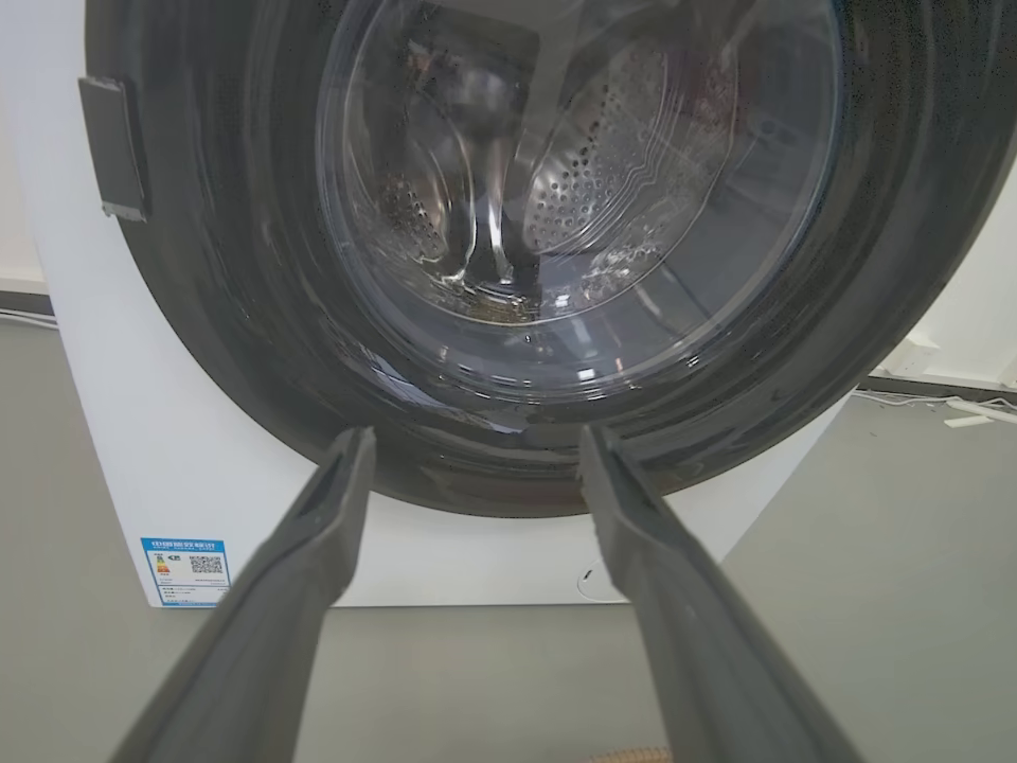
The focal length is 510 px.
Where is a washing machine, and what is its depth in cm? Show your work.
Location: (470, 226)
Opposite edges: (53, 303), (928, 303)
Size in pixels = 928 - 53 = 875 px
Actual size ≈ 53.4 cm
Distance = focal length · actual size / size in pixels = 510 · 53.4 / 875 = 31.1 cm
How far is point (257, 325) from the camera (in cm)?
29.4
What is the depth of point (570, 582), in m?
0.54
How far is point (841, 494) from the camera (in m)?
0.81
